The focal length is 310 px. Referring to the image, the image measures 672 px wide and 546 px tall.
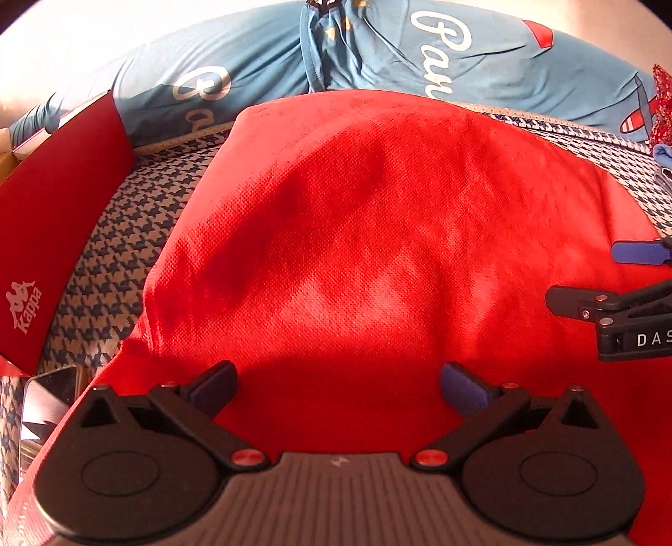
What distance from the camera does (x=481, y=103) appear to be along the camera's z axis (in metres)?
0.34

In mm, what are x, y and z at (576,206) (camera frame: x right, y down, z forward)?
(199, -72, 201)

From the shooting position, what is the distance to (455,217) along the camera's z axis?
18.9cm

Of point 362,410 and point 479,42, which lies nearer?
point 362,410

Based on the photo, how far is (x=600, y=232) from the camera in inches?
7.96

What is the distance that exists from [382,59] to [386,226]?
28.1 centimetres

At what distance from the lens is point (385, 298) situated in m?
0.17

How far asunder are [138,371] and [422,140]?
218 mm

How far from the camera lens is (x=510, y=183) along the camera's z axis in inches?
7.72

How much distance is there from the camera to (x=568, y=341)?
0.15 meters

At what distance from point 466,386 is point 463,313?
2.66 inches

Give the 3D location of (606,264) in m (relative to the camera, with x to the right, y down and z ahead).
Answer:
(0.216, -0.023, 0.185)

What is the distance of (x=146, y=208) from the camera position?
0.866 feet

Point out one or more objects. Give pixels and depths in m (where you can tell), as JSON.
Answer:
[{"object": "red non-woven shopping bag", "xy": [378, 235], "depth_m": 0.183}, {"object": "red Kappa shoebox", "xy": [50, 235]}]

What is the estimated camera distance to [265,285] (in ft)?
0.56

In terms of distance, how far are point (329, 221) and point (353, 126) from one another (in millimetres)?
62

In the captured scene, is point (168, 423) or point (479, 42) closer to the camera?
point (168, 423)

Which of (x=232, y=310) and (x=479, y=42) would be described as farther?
(x=479, y=42)
